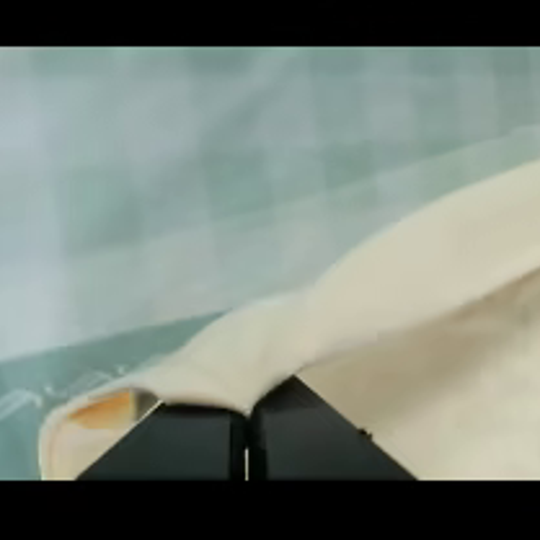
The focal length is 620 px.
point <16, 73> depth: 28.0 centimetres
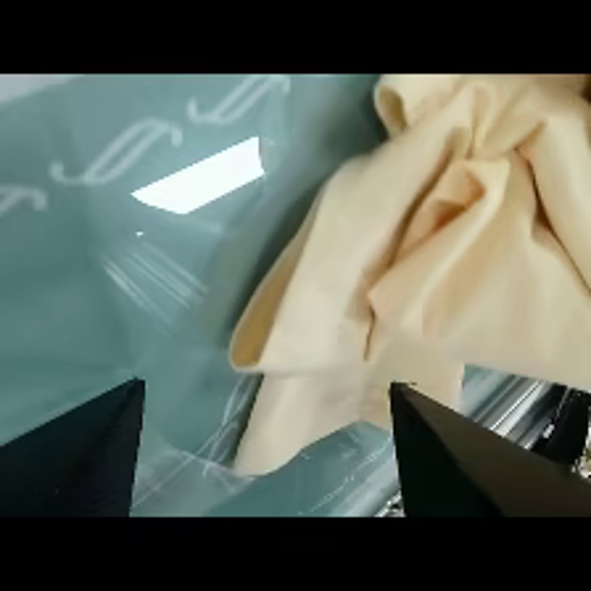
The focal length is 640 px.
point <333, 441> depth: 30.0 centimetres
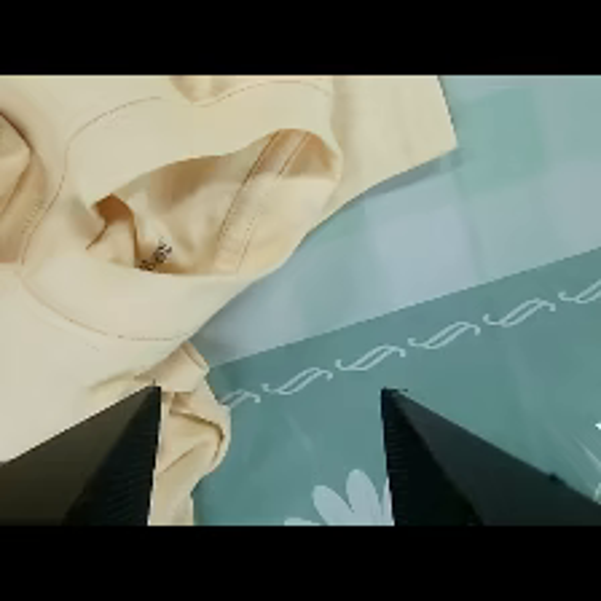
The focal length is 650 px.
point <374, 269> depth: 28.3 centimetres
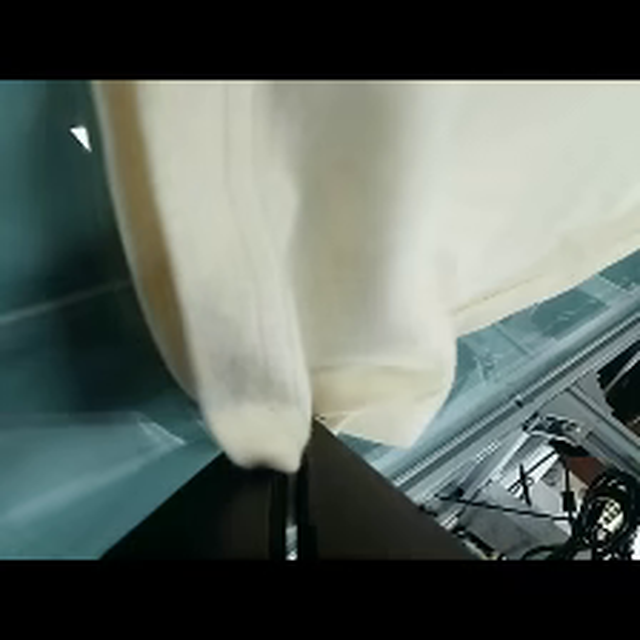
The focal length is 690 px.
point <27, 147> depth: 7.6 centimetres
